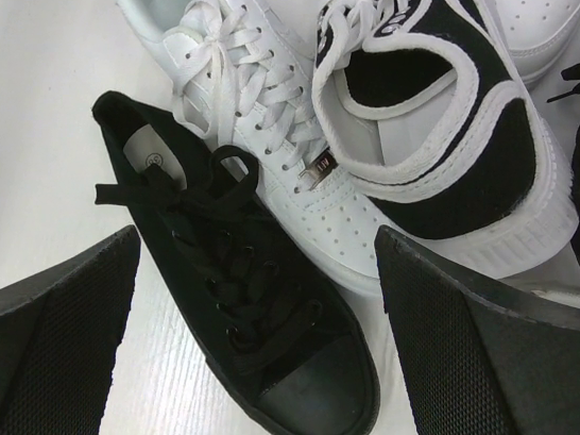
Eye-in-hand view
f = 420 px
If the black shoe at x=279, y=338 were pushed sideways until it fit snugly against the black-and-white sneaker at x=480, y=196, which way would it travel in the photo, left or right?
Right.
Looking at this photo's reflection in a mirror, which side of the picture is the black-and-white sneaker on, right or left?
Left.
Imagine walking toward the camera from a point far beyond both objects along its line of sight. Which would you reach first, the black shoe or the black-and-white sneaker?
The black shoe.
